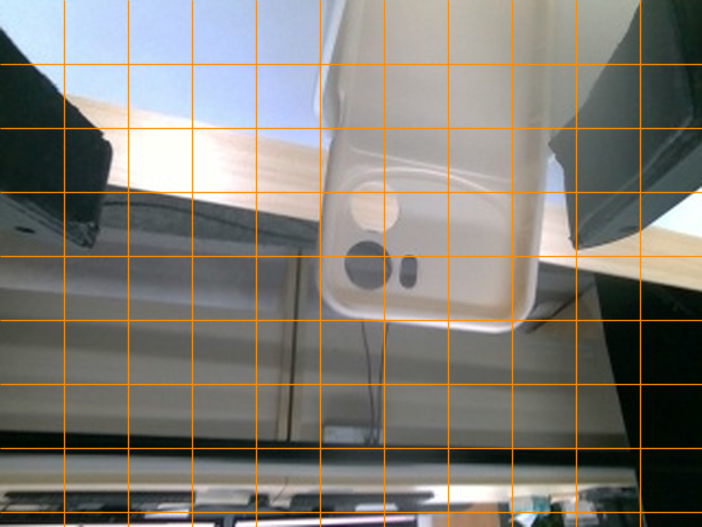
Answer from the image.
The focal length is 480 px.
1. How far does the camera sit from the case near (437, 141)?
18.2 cm
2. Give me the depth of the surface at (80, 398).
122.3 cm
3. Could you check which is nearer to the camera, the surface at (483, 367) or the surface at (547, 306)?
the surface at (483, 367)
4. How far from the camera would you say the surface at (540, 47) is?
18.7 cm
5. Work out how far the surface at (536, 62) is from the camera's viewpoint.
18.8 cm
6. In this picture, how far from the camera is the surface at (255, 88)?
27.0 cm
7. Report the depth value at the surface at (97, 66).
25.8 cm
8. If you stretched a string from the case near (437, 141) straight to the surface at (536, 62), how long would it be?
5.4 cm
